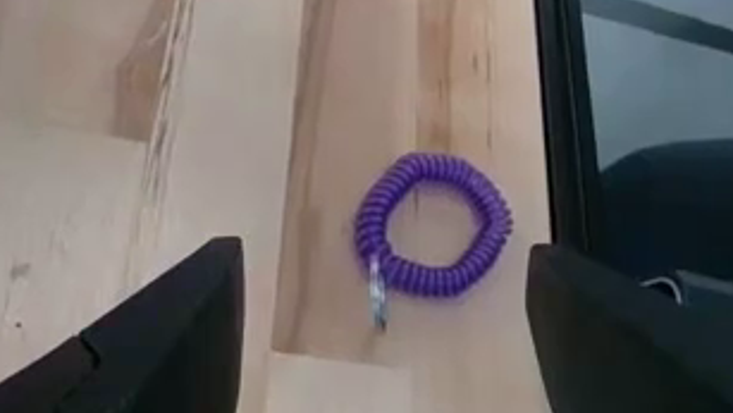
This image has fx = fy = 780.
Measured side to side, is the purple coil seen at (423, 168) larger than 0.024 meters? Yes or no? -> Yes
